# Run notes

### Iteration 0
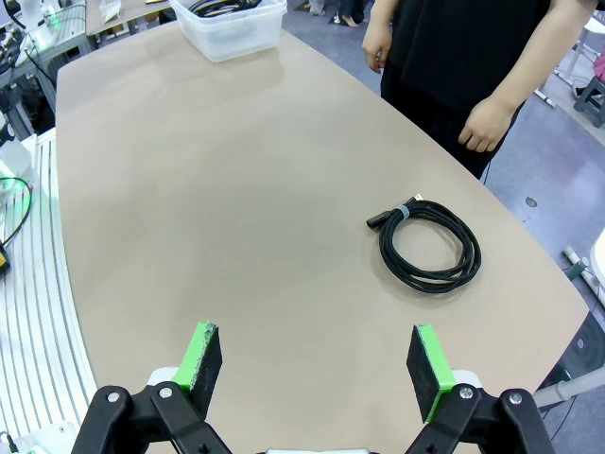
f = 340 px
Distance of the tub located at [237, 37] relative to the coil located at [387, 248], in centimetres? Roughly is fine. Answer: 55cm
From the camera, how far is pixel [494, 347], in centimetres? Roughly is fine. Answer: 35cm
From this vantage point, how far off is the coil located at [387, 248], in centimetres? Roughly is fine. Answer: 40cm

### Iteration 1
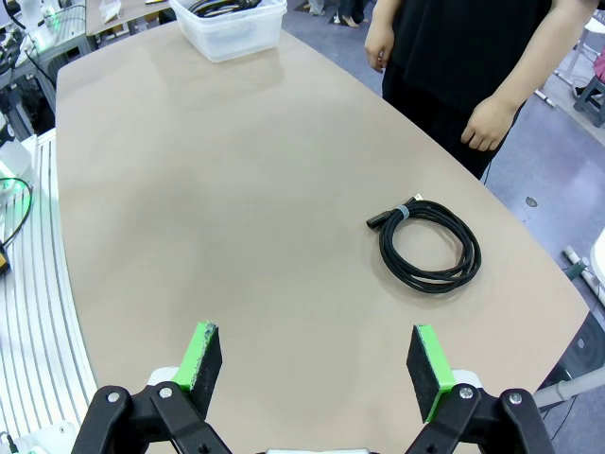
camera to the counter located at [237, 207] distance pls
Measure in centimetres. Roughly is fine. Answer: 45cm
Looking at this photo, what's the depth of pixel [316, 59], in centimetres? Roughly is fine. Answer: 68cm
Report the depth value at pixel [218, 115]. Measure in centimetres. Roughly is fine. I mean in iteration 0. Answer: 56cm
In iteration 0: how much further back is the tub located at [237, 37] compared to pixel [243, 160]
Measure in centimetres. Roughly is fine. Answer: 13cm

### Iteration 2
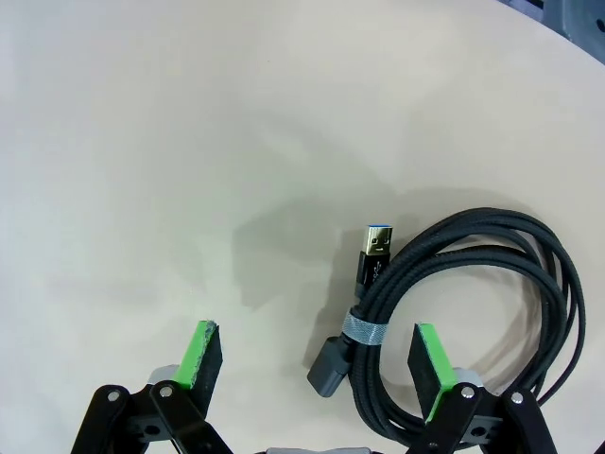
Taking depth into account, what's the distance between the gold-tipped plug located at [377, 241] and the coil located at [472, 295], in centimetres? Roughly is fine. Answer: 6cm
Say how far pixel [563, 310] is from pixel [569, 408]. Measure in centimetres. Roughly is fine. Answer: 12cm
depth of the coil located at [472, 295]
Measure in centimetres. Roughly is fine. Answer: 16cm
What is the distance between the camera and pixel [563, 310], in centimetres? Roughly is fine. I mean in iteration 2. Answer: 14cm
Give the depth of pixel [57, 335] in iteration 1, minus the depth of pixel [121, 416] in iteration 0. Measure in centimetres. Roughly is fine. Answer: 40cm

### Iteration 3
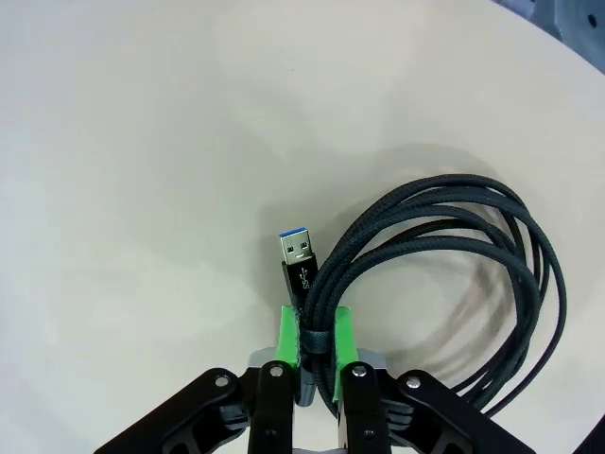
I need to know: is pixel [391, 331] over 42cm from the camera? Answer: no
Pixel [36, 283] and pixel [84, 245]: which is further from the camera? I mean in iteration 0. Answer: pixel [36, 283]
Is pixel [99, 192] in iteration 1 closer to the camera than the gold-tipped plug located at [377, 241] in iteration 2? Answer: no
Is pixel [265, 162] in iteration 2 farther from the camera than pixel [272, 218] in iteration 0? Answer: no
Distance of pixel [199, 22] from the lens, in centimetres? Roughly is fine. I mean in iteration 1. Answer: 57cm
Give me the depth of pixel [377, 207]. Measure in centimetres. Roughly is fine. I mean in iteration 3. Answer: 14cm
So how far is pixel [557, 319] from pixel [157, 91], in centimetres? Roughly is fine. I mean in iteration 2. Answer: 24cm
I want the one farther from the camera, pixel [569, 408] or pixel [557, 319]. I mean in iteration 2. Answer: pixel [569, 408]
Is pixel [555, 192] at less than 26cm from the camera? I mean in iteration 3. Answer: yes
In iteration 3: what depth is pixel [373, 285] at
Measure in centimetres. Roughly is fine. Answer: 17cm
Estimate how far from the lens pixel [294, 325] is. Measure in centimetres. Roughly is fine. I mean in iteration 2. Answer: 17cm
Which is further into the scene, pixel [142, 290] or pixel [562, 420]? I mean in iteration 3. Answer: pixel [562, 420]
